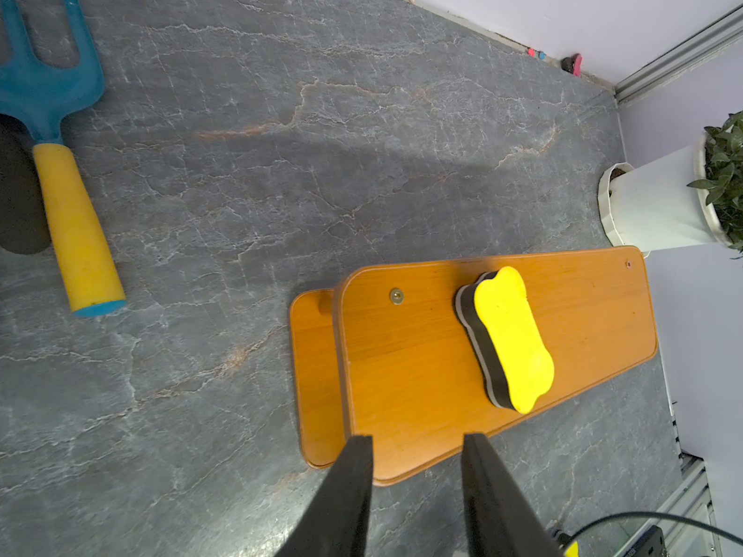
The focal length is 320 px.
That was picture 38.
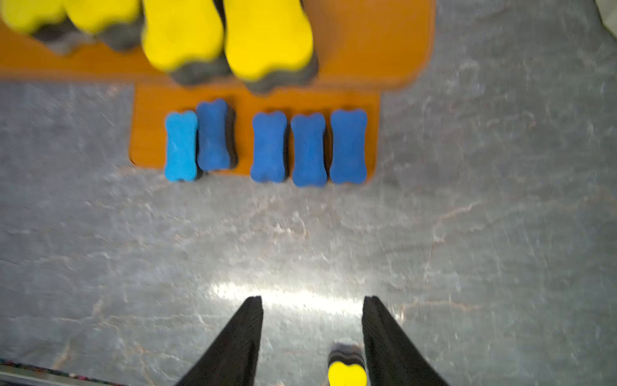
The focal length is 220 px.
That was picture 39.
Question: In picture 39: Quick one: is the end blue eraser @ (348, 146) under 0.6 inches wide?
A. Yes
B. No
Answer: B

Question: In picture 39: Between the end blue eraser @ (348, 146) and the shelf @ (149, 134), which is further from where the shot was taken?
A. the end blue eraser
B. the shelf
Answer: B

